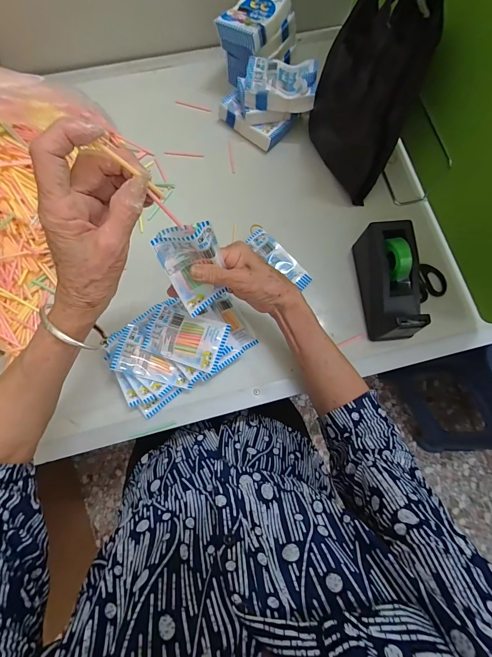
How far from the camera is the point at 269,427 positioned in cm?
49.3

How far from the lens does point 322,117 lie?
45.9 centimetres

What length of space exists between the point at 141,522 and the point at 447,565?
26.4 centimetres

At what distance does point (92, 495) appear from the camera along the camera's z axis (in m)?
0.954

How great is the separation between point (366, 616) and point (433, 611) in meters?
0.046

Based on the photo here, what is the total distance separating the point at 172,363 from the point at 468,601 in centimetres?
34.1

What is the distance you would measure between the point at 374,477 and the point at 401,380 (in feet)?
2.720

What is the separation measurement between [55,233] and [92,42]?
63.5cm

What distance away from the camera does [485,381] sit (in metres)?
0.745

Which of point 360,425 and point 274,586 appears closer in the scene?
point 274,586

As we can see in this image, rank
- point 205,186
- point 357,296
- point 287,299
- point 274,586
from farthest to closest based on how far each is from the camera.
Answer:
point 205,186 → point 357,296 → point 287,299 → point 274,586

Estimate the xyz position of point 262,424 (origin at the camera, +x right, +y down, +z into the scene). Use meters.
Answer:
(0.027, 0.155, 0.499)

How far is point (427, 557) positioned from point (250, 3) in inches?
28.65

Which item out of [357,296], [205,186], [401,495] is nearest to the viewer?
[401,495]

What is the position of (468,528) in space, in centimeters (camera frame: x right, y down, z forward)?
(70.2, 63.0, 97.6)

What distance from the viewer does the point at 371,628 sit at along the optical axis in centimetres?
18.7

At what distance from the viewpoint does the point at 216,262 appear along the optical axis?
0.331 metres

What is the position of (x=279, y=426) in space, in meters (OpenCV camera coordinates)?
(0.053, 0.157, 0.497)

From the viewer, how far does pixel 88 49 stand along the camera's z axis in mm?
600

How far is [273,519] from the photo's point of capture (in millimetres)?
301

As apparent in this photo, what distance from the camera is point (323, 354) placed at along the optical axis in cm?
36.1

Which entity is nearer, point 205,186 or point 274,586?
point 274,586

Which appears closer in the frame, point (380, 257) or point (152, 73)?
point (380, 257)
